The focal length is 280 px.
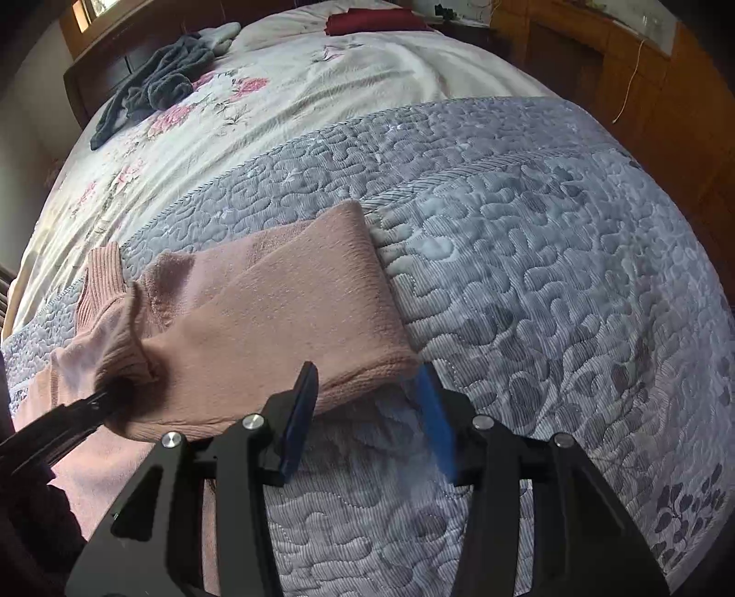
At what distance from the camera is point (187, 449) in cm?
6.1

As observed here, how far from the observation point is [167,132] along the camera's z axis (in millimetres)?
441

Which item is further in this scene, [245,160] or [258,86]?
[258,86]

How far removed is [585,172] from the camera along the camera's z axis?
0.693 ft

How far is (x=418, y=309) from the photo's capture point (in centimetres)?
17.9

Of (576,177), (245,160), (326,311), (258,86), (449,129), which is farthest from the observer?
(258,86)

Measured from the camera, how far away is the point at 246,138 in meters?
0.34

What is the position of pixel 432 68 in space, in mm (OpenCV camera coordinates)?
(116, -425, 371)

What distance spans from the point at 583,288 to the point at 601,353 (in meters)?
0.05

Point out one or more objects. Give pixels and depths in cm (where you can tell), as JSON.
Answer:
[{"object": "bed", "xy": [528, 256], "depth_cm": 18.2}, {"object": "red cloth", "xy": [372, 20]}, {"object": "dark grey garment", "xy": [155, 92]}]

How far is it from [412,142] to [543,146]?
0.505 ft

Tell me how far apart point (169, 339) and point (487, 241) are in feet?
0.86

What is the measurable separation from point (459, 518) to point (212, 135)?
590mm

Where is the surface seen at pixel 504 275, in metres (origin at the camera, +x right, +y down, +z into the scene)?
(0.095, -0.018, 0.179)

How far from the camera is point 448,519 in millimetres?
120

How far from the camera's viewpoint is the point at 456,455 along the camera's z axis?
2.60 inches

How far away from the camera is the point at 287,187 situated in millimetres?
259

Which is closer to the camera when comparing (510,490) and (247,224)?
(510,490)
